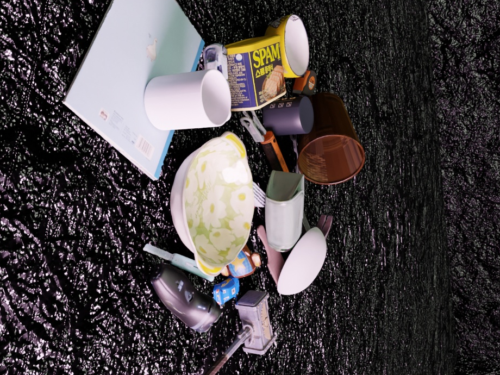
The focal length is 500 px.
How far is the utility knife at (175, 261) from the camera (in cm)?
72.8
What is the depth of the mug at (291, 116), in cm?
98.8
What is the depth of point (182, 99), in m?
0.65
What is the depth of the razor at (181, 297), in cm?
69.5
